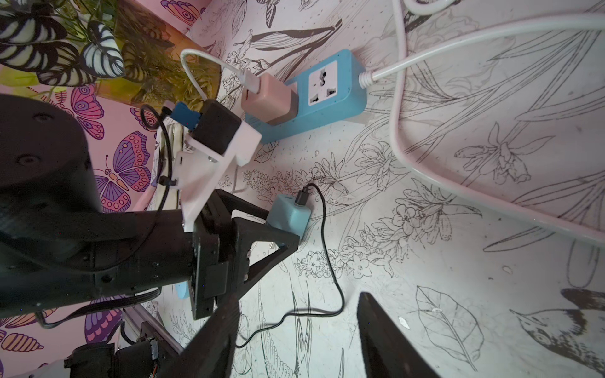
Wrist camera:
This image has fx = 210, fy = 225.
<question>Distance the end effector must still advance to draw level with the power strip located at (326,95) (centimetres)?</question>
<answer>15.7 centimetres</answer>
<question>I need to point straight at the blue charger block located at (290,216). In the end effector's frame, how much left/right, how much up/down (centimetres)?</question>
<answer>0.8 centimetres to the left / 3.6 centimetres down</answer>
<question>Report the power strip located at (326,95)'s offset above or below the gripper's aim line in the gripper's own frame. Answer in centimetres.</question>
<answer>6.9 centimetres up</answer>
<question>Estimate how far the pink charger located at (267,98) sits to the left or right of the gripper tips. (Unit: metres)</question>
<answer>0.030 metres to the left</answer>
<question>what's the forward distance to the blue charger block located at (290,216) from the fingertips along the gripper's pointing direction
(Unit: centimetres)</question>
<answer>11.9 centimetres</answer>
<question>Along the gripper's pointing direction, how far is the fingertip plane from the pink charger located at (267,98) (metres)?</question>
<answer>0.146 metres</answer>
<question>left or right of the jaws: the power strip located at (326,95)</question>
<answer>right</answer>
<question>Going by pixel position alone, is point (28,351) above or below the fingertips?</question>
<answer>below</answer>
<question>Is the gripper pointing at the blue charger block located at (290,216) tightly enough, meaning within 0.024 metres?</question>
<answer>no</answer>
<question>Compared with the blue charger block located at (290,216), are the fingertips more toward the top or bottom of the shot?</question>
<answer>bottom</answer>
